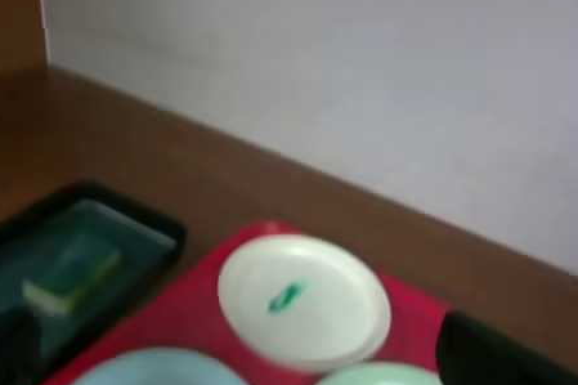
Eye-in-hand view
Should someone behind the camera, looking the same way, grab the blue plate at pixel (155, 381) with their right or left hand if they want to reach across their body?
Right
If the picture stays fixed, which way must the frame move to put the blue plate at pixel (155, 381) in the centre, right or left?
Left
